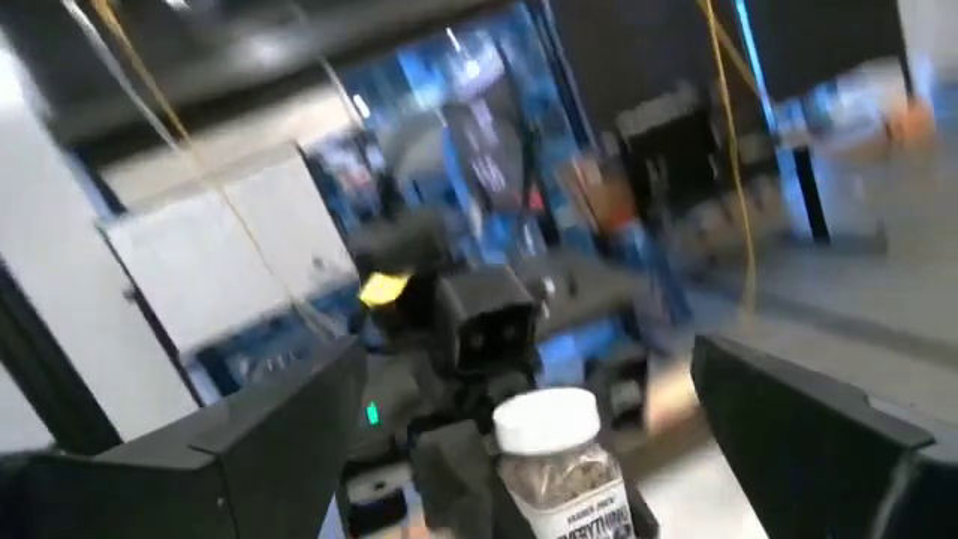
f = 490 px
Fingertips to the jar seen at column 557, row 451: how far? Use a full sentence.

Measured from the fingertips, the jar seen at column 557, row 451 is 9.3cm away.

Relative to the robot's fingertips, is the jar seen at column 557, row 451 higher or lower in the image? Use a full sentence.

The jar seen at column 557, row 451 is lower in the image.

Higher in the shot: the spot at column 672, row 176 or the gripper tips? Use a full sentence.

In the shot, the spot at column 672, row 176 appears higher than the gripper tips.

